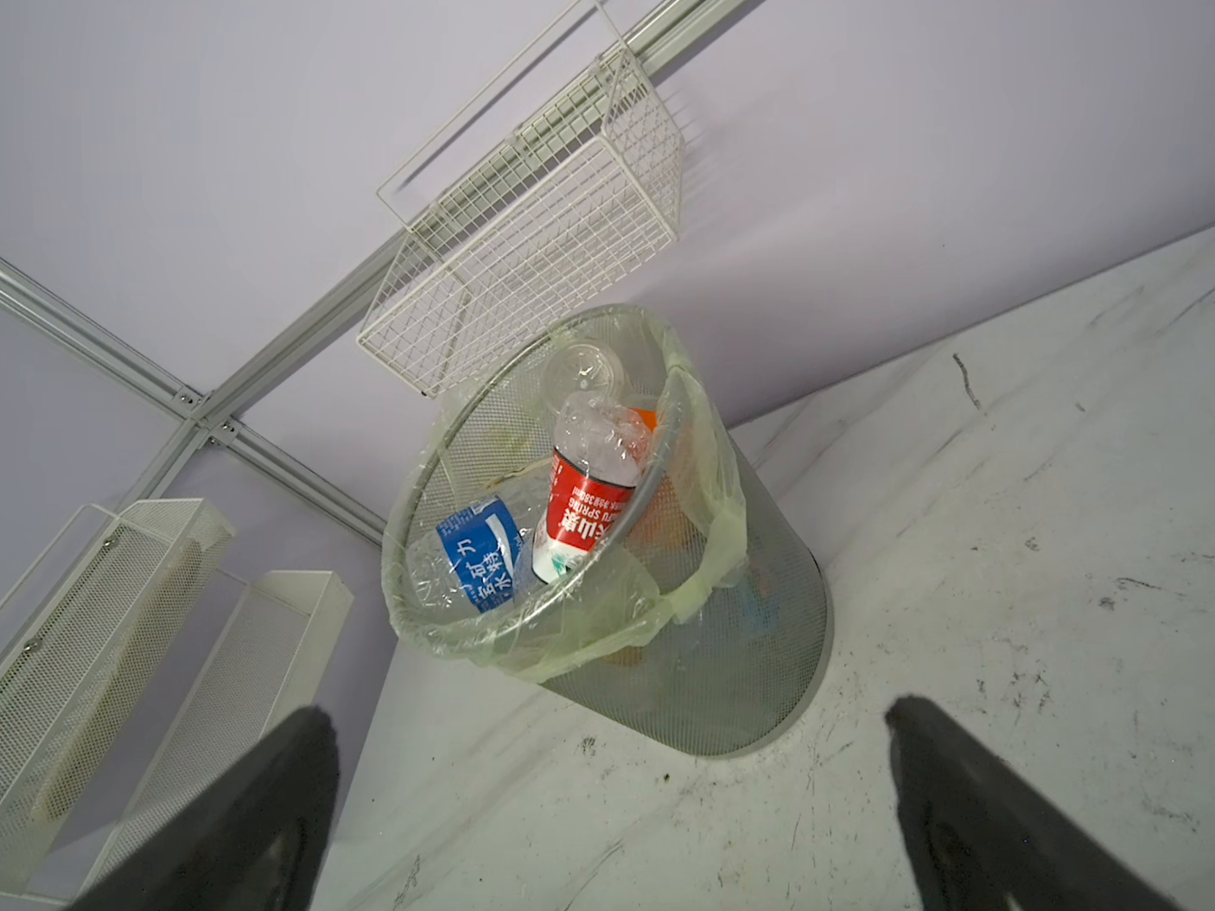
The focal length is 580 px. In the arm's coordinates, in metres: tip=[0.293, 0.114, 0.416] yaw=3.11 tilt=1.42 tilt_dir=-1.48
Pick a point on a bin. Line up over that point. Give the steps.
Bin: pixel (772, 614)
Going straight down, the gripper lands: below the picture
Offset right in the picture ≈ -0.075 m
Offset up in the picture ≈ 0.198 m
Picture right, in the arm's axes = (cos(yaw), sin(yaw)) = (cos(3.11), sin(3.11)) = (-1.000, 0.032)
Picture up, in the arm's axes = (-sin(yaw), cos(yaw)) = (-0.032, -1.000)
Move = offset right · picture right + offset up · picture up = -0.075 · (-1.000, 0.032) + 0.198 · (-0.032, -1.000) = (0.069, -0.200) m
Target = tip + move = (0.293, 0.114) + (0.069, -0.200) = (0.362, -0.086) m
Distance to move = √(0.069² + (-0.200)²) = 0.212 m
Lined up before moving (within 0.02 m)? 0.212 ≥ 0.02, so no
